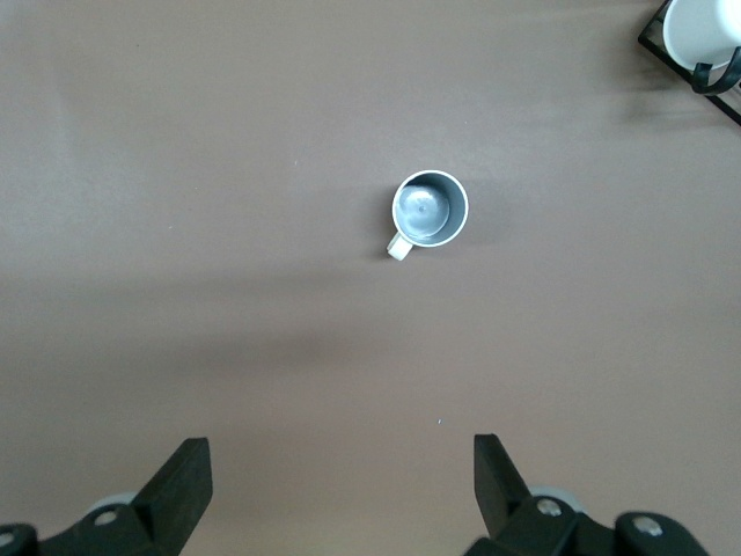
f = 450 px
With the camera at the origin and axes x right, y down, z forward, what are the coordinates of the cup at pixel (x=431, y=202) in centimeters? (7.5, -10.1, 58.2)
How many centimeters is the mug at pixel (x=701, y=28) from the camera along each axis? The axes are x right, y down, z forward; give signed x, y, z. (34.9, -26.8, 47.4)
